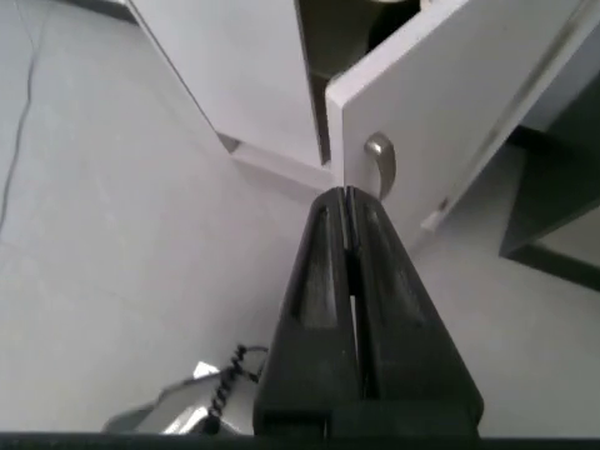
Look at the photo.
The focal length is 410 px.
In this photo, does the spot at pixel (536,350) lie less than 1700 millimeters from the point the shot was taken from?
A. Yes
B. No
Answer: A
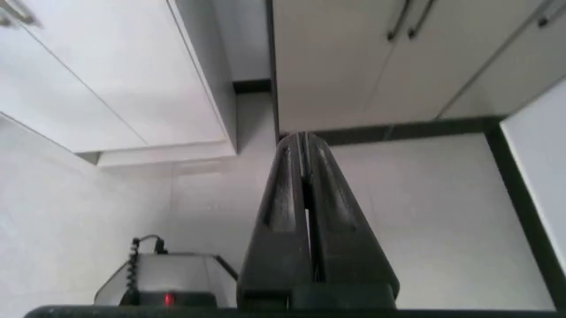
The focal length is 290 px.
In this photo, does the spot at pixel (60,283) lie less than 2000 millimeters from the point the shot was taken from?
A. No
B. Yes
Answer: B
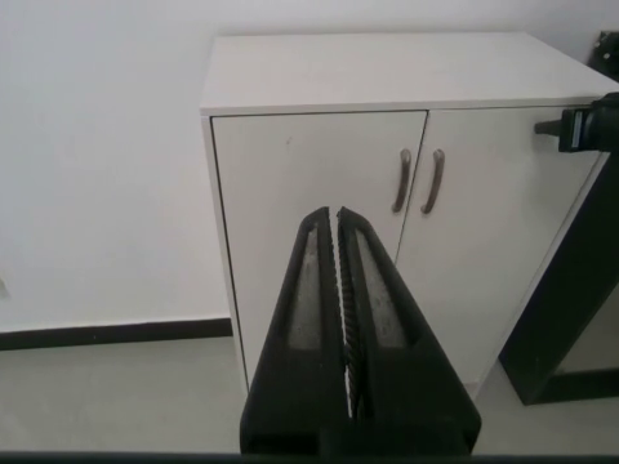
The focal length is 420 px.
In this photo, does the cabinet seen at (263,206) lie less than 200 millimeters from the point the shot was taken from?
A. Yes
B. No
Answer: B
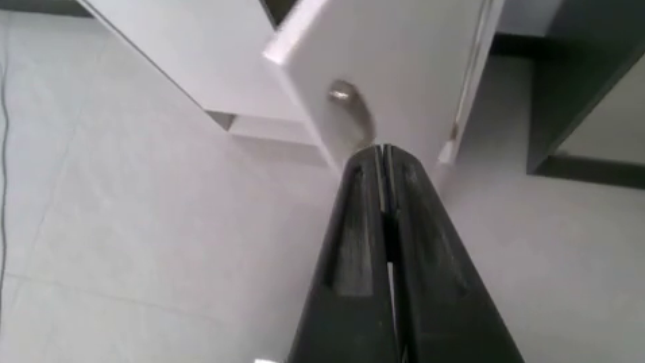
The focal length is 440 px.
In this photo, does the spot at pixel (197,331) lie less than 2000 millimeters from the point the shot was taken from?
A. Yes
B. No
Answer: A
